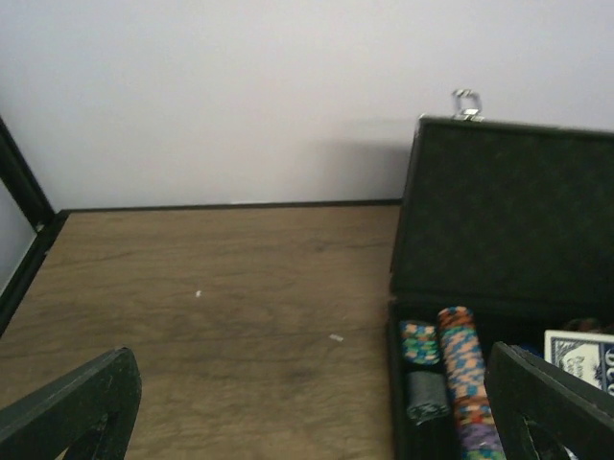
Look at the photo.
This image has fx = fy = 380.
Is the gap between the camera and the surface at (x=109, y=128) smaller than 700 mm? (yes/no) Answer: Yes.
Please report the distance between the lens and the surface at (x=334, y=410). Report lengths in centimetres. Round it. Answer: Roughly 38 cm.
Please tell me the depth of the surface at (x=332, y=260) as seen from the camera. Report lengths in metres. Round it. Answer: It's about 0.53 m away.
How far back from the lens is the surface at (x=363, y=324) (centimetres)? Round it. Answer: Maybe 46 cm.
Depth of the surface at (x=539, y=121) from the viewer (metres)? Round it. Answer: Approximately 0.58 m.
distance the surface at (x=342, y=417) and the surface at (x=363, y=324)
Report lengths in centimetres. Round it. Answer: My estimate is 11 cm.
